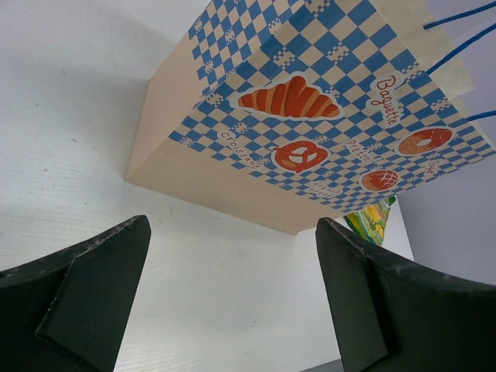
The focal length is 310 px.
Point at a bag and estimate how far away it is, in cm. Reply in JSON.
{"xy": [291, 112], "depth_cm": 23.0}
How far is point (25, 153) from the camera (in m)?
0.280
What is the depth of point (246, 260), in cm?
40.7
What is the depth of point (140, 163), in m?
0.306
